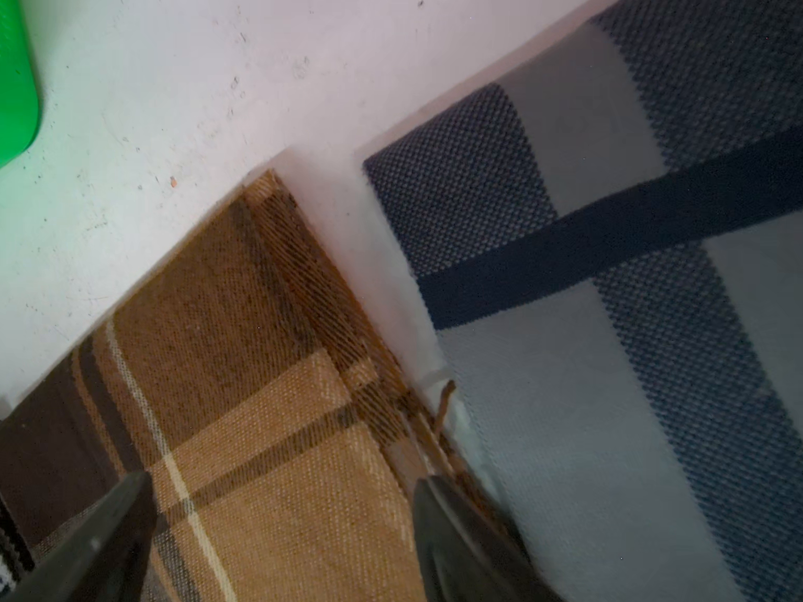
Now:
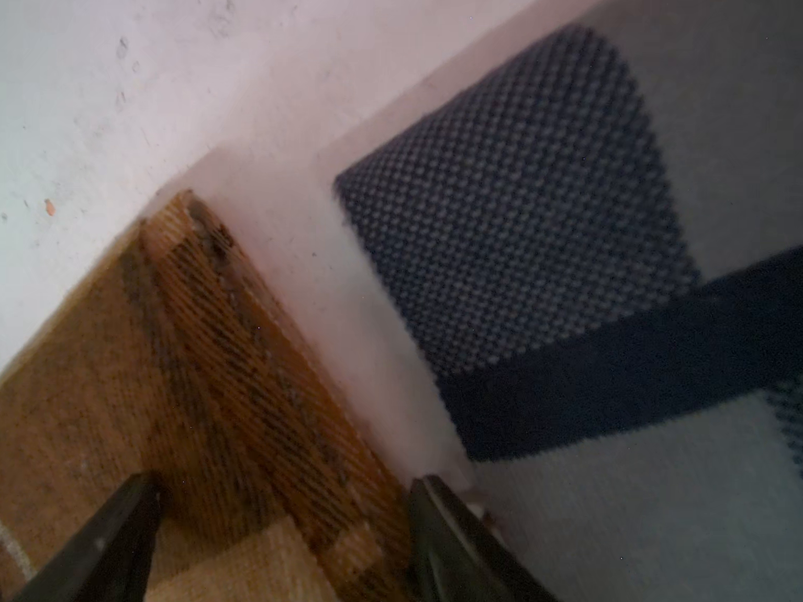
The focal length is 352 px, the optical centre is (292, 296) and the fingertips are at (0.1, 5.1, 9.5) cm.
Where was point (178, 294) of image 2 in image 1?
[266, 225]
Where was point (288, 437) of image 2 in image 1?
[326, 307]
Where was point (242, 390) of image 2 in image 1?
[301, 279]
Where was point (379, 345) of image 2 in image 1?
[385, 271]
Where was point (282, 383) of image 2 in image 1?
[325, 277]
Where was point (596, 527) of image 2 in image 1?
[504, 365]
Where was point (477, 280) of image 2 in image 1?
[439, 216]
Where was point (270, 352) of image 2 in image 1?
[319, 259]
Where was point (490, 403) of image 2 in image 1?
[447, 292]
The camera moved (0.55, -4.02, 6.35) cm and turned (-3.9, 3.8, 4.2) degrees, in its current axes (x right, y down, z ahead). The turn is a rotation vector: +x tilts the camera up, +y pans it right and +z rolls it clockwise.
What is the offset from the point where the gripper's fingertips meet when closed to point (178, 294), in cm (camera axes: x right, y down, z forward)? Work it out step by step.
In image 1: (266, 225)
Lens distortion: small, but non-square pixels can throw off triangulation
Depth by eye ~ 9.5 cm
Right of the camera = (x - centre x) * depth / focal length = (178 - 292) * 9.5 / 352 = -3.1 cm
Down from the camera = (y - centre y) * depth / focal length = (294 - 296) * 9.5 / 352 = -0.1 cm
From the fingertips = (right, down, depth) - fingertips = (-3.1, -0.1, 9.5) - (0.1, 5.1, 9.5) = (-3.2, -5.2, 0.0) cm
Between the fingers? no
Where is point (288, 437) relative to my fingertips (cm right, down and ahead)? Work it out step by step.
In image 1: (326, 307)
Lens distortion: small
Without the rotation = (326, 307) rotated by (3.9, -3.8, -4.2) degrees = (302, 281)
Shift in y = 281 - 437 = -156 px
Pixels from centre = 281 - 296 = -15 px
Depth = (focal length * move down - pixels from centre * move ahead) / shift = (352 * (-4.02) - (-15) * 6.35) / (-156) = (-1415.04 - (-95.25)) / (-156) = -1319.79 / (-156) = 8.5 cm
Right of the camera ~ -0.1 cm
Down from the camera ~ 3.2 cm
From the fingertips = (right, down, depth) - fingertips = (-0.1, 3.2, 8.5) - (0.1, 5.1, 9.5) = (-0.2, -1.9, -1.0) cm
Between the fingers? no
